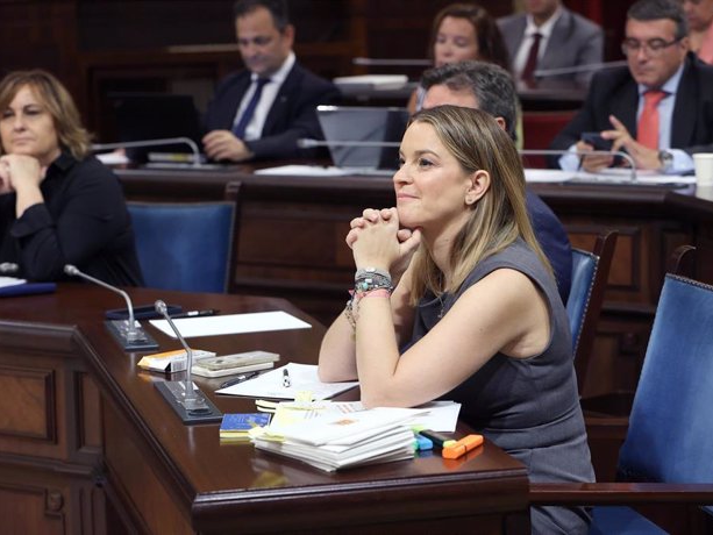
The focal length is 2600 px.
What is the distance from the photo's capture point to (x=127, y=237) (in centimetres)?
687

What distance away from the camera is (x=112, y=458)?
5326 millimetres

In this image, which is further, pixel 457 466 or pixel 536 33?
pixel 536 33

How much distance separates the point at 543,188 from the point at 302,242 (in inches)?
51.5

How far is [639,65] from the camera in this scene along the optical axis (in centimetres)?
885

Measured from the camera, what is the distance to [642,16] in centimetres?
882

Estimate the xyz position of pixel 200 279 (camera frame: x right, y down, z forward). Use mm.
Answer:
(-423, 33, 7061)

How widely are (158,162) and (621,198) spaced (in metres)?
2.69

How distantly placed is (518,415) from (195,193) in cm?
519

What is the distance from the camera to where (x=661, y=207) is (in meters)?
7.51

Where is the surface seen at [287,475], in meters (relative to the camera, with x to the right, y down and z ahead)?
(-0.09, 0.28, 3.49)

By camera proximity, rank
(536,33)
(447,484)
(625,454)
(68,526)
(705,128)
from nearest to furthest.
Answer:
(447,484)
(625,454)
(68,526)
(705,128)
(536,33)

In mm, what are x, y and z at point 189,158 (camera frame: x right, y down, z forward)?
(-627, -407, 9743)

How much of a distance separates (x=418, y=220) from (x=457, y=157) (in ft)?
0.42

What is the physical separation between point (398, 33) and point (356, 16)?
462 millimetres

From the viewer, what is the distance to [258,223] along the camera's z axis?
29.7ft

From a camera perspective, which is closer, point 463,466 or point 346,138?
point 463,466

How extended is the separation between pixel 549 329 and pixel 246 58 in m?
7.20

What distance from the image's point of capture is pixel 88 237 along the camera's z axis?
6740 mm

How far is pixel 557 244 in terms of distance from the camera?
18.0 feet

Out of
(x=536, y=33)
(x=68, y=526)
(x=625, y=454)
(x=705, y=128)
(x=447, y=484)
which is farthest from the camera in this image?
(x=536, y=33)

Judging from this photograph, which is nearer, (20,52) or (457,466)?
(457,466)

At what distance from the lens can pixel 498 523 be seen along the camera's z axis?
3.61 meters
